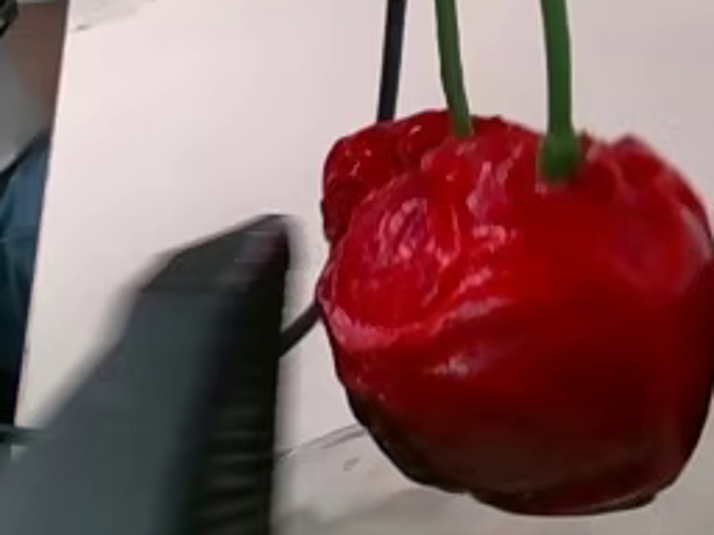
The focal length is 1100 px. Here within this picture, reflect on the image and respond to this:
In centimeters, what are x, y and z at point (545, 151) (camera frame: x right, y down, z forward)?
(1.4, -0.9, 8.0)

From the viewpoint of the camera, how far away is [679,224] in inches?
3.13

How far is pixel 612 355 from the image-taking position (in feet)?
0.247

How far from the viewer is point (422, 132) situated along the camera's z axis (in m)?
0.094

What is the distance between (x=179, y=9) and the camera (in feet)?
2.102

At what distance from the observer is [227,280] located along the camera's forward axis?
7.8cm

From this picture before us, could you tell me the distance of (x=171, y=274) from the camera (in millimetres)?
80

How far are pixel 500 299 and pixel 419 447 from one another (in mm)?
14

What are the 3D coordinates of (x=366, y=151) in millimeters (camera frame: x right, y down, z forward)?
(1, -10, 96)

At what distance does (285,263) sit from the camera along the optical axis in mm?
86

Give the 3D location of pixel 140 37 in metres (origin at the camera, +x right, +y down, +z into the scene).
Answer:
(-0.122, -0.131, 0.623)

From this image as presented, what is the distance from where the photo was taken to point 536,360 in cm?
7.5

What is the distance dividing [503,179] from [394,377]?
0.054 ft

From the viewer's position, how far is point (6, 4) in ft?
0.889

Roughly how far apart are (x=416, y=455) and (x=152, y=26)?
0.585m
